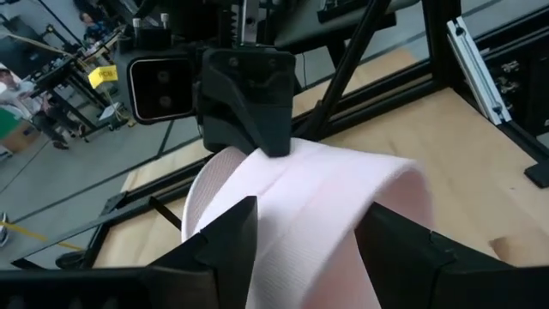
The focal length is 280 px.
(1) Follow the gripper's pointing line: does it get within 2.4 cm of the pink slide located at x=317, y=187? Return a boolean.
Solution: true
